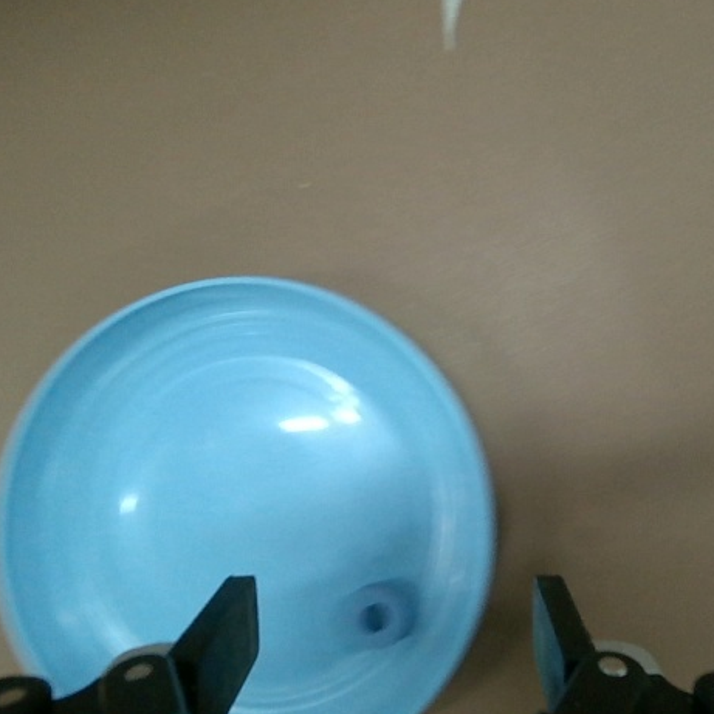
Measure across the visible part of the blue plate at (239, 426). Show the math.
Physical size ≈ 20.0 cm
Edges: (6, 448), (491, 563)
Size in the image = √((491 - 6)² + (563 - 448)²) = 498 px
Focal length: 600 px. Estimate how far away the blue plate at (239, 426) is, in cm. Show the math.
Distance = focal length × physical size / size in the image = 600 × 20.0 / 498 = 24.1 cm
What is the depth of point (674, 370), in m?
0.251
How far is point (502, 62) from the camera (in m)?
0.265
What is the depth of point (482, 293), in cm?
25.9
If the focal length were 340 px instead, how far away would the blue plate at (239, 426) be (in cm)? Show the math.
Distance = focal length × physical size / size in the image = 340 × 20.0 / 498 = 13.7 cm
